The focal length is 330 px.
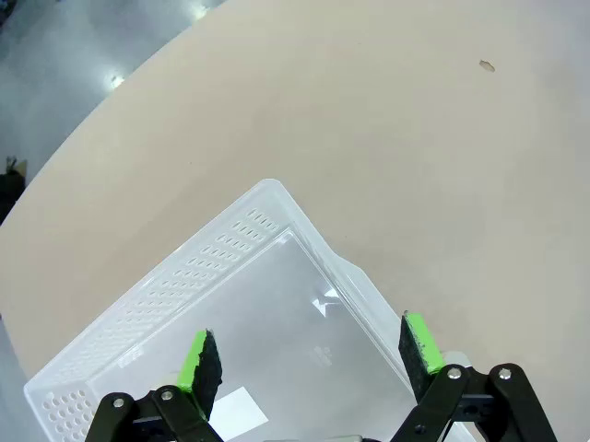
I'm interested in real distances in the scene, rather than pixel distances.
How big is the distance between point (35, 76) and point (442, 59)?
2.35m

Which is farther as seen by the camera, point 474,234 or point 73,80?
point 73,80

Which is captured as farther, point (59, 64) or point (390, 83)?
point (59, 64)

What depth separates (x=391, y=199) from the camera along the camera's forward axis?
24.3cm

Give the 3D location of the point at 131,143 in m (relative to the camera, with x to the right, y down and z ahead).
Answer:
(-0.157, -0.079, 0.289)

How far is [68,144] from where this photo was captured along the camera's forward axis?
305mm

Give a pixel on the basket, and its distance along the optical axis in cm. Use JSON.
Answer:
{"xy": [215, 269], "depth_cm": 23.7}

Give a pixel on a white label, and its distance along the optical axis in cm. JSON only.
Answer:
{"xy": [235, 410], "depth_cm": 23.9}

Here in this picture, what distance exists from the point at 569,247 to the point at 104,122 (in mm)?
456

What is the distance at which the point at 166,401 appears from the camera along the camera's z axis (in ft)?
0.28

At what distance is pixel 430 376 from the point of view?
3.65 inches

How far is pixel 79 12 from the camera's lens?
154.7 centimetres

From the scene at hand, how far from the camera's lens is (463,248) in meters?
0.23

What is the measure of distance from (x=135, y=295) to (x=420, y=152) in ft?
0.75

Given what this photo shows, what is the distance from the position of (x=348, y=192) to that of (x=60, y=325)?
12.31 inches

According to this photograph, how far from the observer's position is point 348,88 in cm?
26.1

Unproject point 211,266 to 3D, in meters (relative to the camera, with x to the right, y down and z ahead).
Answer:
(-0.058, 0.029, 0.230)

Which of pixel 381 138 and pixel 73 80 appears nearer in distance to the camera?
pixel 381 138

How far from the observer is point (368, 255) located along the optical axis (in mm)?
240
